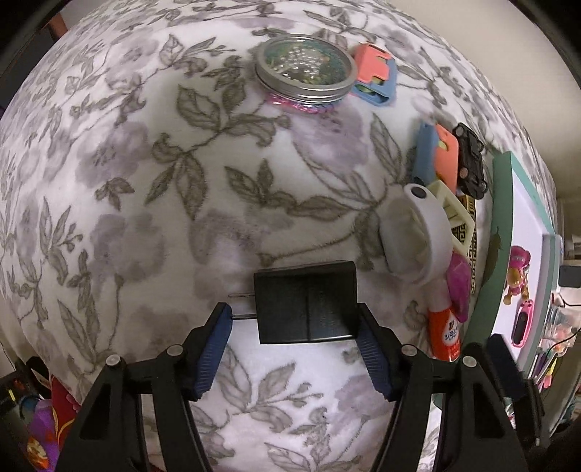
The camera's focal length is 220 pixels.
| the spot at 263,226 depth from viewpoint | 13.1 cm |
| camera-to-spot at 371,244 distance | 14.1 cm |
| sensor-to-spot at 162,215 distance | 12.2 cm |
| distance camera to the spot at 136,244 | 11.9 cm |
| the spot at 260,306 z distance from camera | 10.7 cm |
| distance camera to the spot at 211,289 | 12.6 cm |
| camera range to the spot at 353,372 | 13.6 cm |
